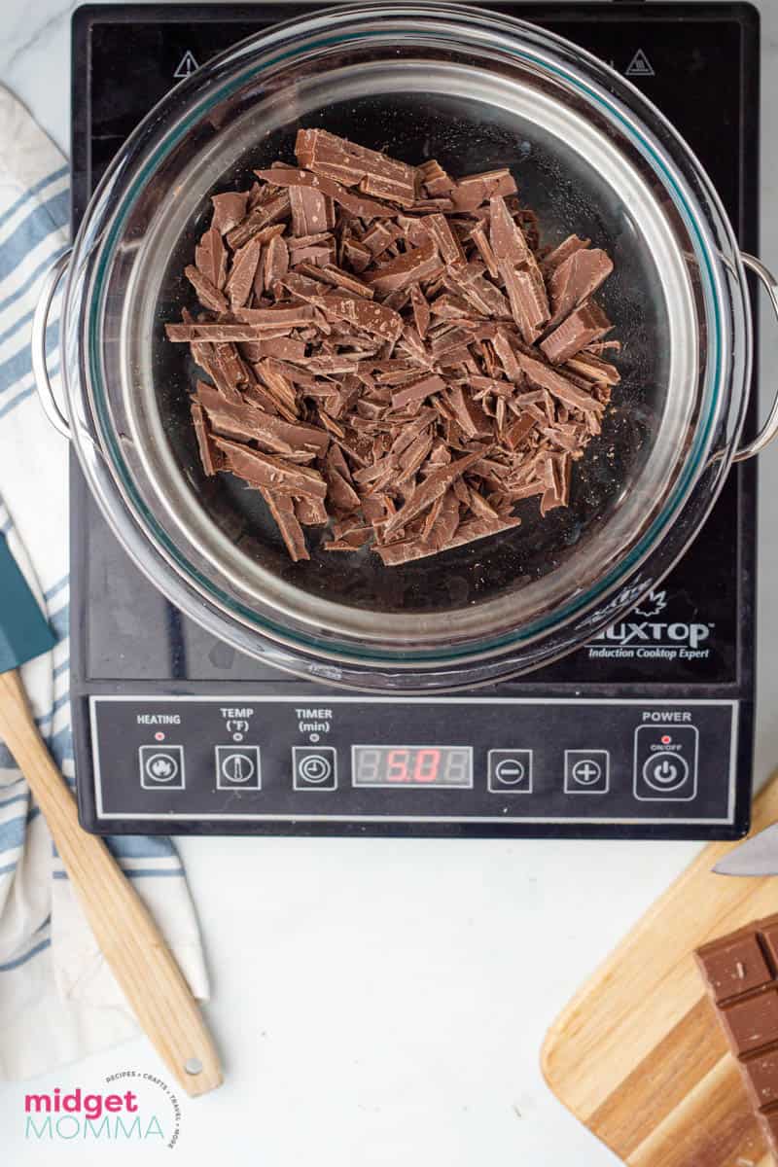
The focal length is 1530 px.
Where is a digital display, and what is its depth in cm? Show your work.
Location: (411, 765)
Endpoints: (352, 765), (472, 765)
Size in the image = 472 − 352 = 120 px
True size ≈ 5.0 cm
Distance = focal length × true size ÷ size in the image = 1530 × 5.0 ÷ 120 = 63.8 cm
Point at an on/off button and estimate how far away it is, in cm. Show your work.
Location: (665, 762)
Endpoints: (664, 800), (668, 724)
Size in the image = √((668 − 664)² + (800 − 724)²) = 76 px
True size ≈ 3.2 cm
Distance = focal length × true size ÷ size in the image = 1530 × 3.2 ÷ 76 = 64.4 cm
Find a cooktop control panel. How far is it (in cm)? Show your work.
Location: (408, 764)
Endpoints: (95, 760), (730, 764)
Size in the image = √((730 − 95)² + (764 − 760)²) = 635 px
True size ≈ 26.7 cm
Distance = focal length × true size ÷ size in the image = 1530 × 26.7 ÷ 635 = 64.3 cm
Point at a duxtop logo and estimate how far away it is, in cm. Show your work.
Location: (654, 634)
Endpoints: (589, 641), (711, 632)
Size in the image = √((711 − 589)² + (641 − 632)²) = 122 px
True size ≈ 5.0 cm
Distance = focal length × true size ÷ size in the image = 1530 × 5.0 ÷ 122 = 62.7 cm
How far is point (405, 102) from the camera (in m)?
0.59
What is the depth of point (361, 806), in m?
0.65
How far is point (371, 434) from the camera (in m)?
0.57
